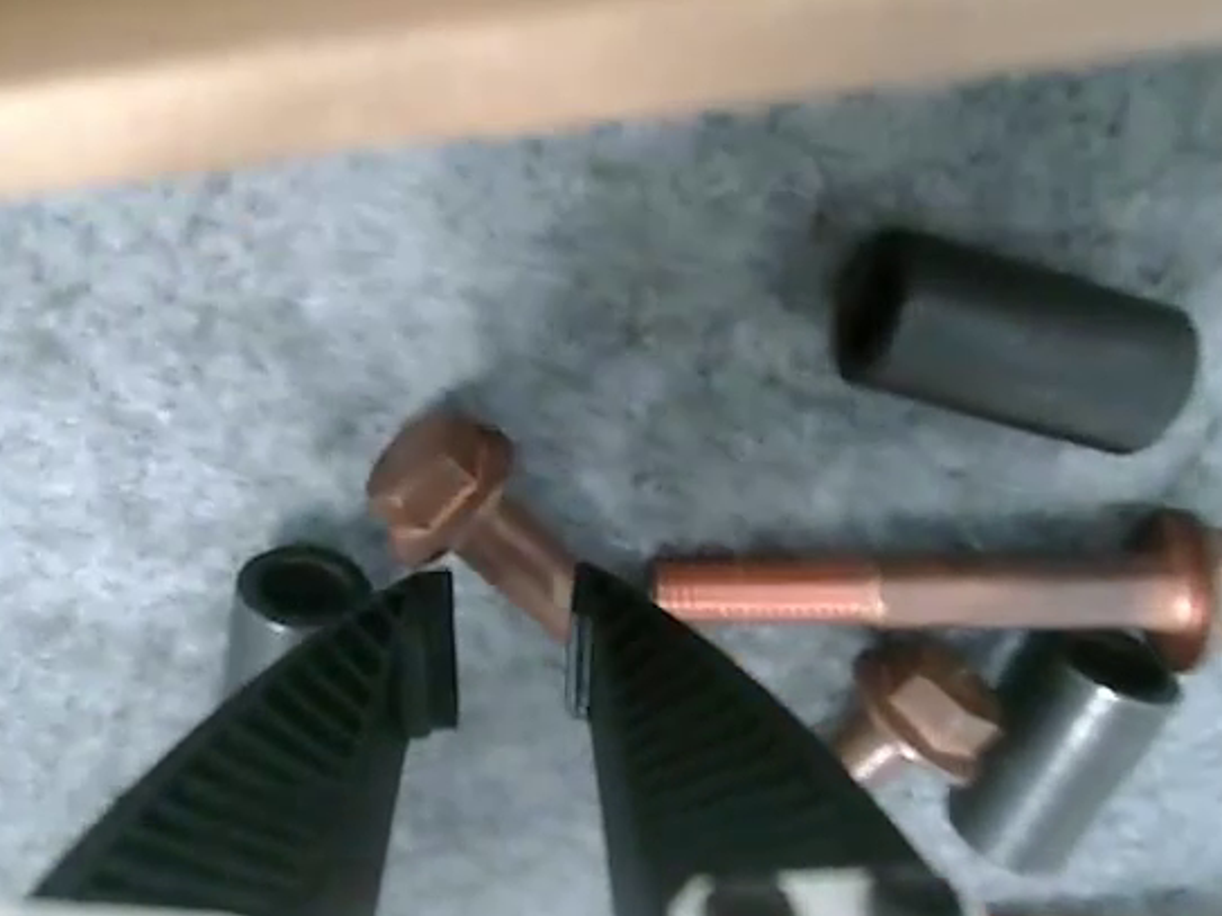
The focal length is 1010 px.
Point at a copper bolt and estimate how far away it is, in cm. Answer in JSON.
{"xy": [435, 485], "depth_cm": 11.8}
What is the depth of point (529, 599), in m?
0.13
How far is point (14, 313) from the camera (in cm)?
12.6
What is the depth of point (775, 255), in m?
0.12
